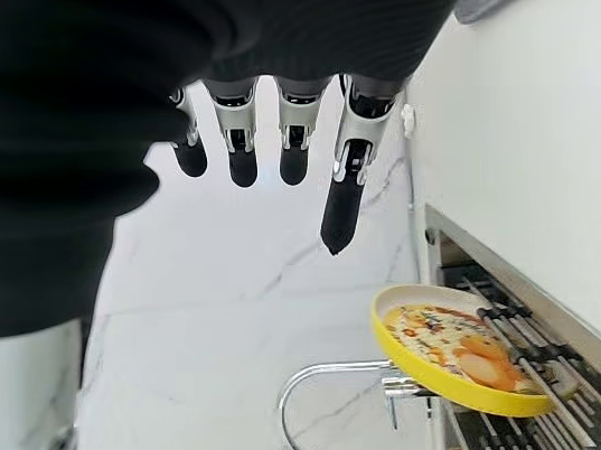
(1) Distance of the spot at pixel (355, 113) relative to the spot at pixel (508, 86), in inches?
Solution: Around 11 inches.
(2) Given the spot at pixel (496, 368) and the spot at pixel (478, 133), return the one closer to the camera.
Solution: The spot at pixel (496, 368) is closest.
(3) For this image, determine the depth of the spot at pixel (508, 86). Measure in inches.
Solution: About 13 inches.
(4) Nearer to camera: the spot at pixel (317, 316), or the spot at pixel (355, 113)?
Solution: Going with the spot at pixel (355, 113).
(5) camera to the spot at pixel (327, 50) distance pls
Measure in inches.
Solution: Close to 3 inches.
